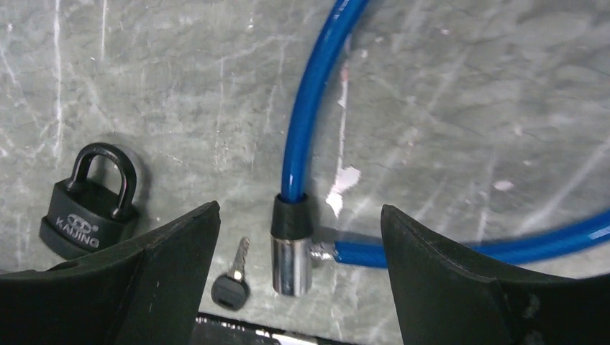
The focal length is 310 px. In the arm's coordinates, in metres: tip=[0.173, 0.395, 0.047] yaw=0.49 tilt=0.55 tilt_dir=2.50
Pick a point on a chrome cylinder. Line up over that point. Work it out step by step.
Chrome cylinder: at (290, 249)
Going straight down, the gripper lands at: (316, 182)
Offset right in the picture ≈ -0.008 m
Offset up in the picture ≈ -0.033 m
Picture right, in the arm's axes = (cos(yaw), sin(yaw)) = (cos(0.49), sin(0.49)) = (0.882, 0.471)
Picture up, in the arm's axes = (-sin(yaw), cos(yaw)) = (-0.471, 0.882)
Move = offset right · picture right + offset up · picture up = -0.008 · (0.882, 0.471) + (-0.033) · (-0.471, 0.882) = (0.008, -0.033) m
Target = tip + move = (0.173, 0.395) + (0.008, -0.033) = (0.181, 0.362) m
Distance to move = √(0.008² + (-0.033)²) = 0.034 m
Lined up before the move (within 0.02 m)? 0.034 ≥ 0.02, so no
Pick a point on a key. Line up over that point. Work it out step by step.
Key: at (229, 287)
Going straight down, the gripper lands at: (316, 182)
Offset right in the picture ≈ -0.062 m
Offset up in the picture ≈ -0.086 m
Picture right, in the arm's axes = (cos(yaw), sin(yaw)) = (cos(0.49), sin(0.49)) = (0.882, 0.471)
Picture up, in the arm's axes = (-sin(yaw), cos(yaw)) = (-0.471, 0.882)
Move = offset right · picture right + offset up · picture up = -0.062 · (0.882, 0.471) + (-0.086) · (-0.471, 0.882) = (-0.014, -0.105) m
Target = tip + move = (0.173, 0.395) + (-0.014, -0.105) = (0.159, 0.290) m
Distance to move = √((-0.014)² + (-0.105)²) = 0.106 m
Lined up before the move (within 0.02 m)? 0.106 ≥ 0.02, so no
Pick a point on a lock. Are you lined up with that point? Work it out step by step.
Lock: at (88, 223)
Going straight down, the gripper lands at: (316, 182)
Offset right in the picture ≈ -0.143 m
Offset up in the picture ≈ -0.032 m
Picture right, in the arm's axes = (cos(yaw), sin(yaw)) = (cos(0.49), sin(0.49)) = (0.882, 0.471)
Picture up, in the arm's axes = (-sin(yaw), cos(yaw)) = (-0.471, 0.882)
Move = offset right · picture right + offset up · picture up = -0.143 · (0.882, 0.471) + (-0.032) · (-0.471, 0.882) = (-0.111, -0.096) m
Target = tip + move = (0.173, 0.395) + (-0.111, -0.096) = (0.062, 0.299) m
Distance to move = √((-0.111)² + (-0.096)²) = 0.147 m
Lined up (within 0.02 m)? 0.147 ≥ 0.02, so no
